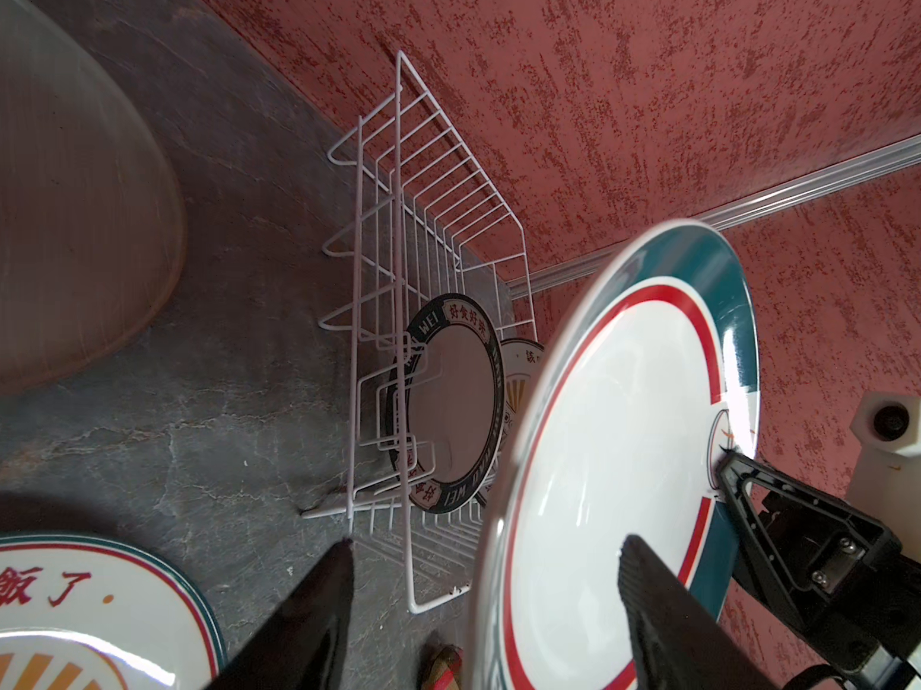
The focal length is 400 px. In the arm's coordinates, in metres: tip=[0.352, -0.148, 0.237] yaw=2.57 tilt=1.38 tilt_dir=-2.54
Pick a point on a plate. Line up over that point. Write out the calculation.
Plate: pixel (62, 612)
Where the gripper would land: (42, 606)
Offset right in the picture ≈ 0.008 m
Offset up in the picture ≈ -0.002 m
Picture right, in the arm's axes = (cos(yaw), sin(yaw)) = (cos(2.57), sin(2.57)) = (-0.841, 0.541)
Picture up, in the arm's axes = (-sin(yaw), cos(yaw)) = (-0.541, -0.841)
Move = offset right × picture right + offset up × picture up = 0.008 × (-0.841, 0.541) + (-0.002) × (-0.541, -0.841) = (-0.006, 0.006) m
Goal = tip + move = (0.352, -0.148) + (-0.006, 0.006) = (0.346, -0.142) m
Distance to move = √((-0.006)² + 0.006²) = 0.008 m
Lined up before moving (within 0.02 m)? 0.008 < 0.02, so yes
